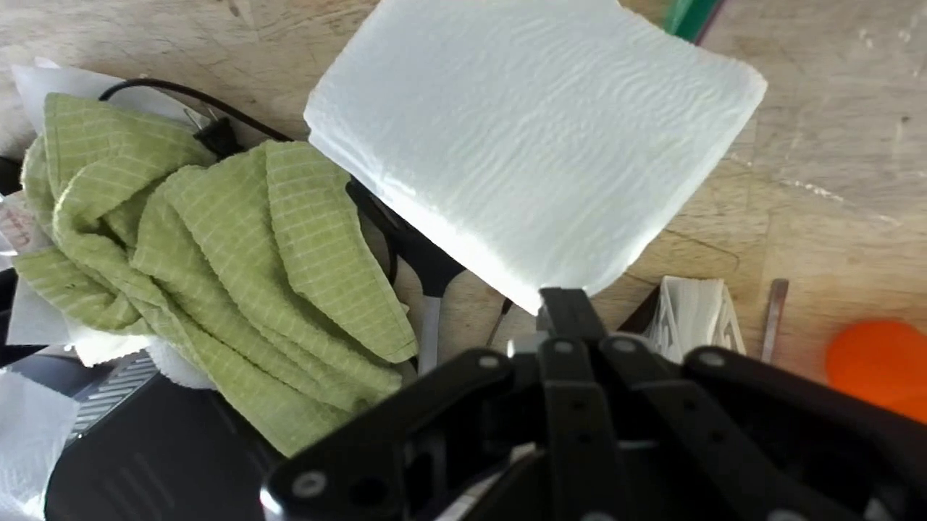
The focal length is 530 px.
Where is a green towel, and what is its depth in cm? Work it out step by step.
Position in the image: (211, 255)
Edge pixels: (41, 136), (395, 362)
Span in the image = √((395 - 41)² + (362 - 136)²) = 420 px
Physical span ≈ 29.8 cm
Depth = focal length × physical span / span in the image = 530 × 29.8 / 420 = 37.6 cm
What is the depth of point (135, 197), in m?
0.379
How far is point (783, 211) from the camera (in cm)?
32.6
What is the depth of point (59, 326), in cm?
34.8
